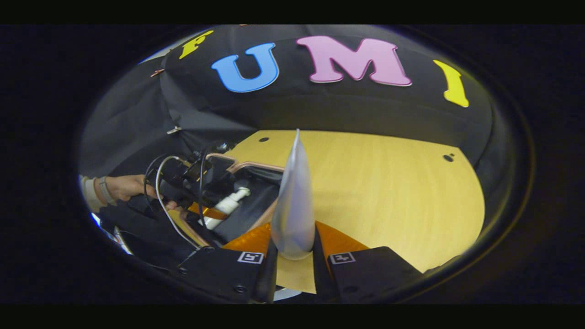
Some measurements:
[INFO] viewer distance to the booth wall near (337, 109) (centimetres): 50.7
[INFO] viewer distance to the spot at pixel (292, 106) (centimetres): 57.1
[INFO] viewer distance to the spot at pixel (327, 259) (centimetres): 7.2
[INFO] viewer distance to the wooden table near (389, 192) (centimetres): 32.5
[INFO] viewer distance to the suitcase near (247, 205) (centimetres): 36.0
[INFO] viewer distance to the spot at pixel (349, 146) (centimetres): 52.2
